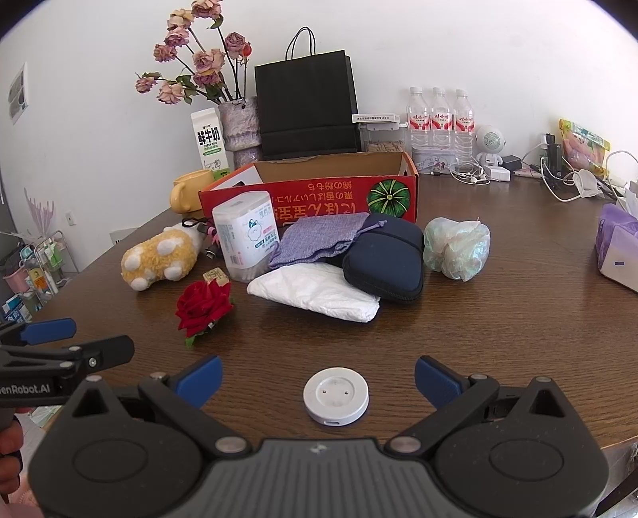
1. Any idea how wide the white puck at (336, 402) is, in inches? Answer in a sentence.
The real-world width of the white puck at (336, 402) is close to 1.6 inches.
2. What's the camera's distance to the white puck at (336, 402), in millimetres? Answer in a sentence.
In this image, the depth of the white puck at (336, 402) is roughly 172 millimetres.
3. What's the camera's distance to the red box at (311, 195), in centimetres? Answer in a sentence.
The estimated depth of the red box at (311, 195) from the camera is 39.3 centimetres.
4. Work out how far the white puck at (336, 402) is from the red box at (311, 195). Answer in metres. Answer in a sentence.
The distance of the white puck at (336, 402) from the red box at (311, 195) is about 0.296 metres.
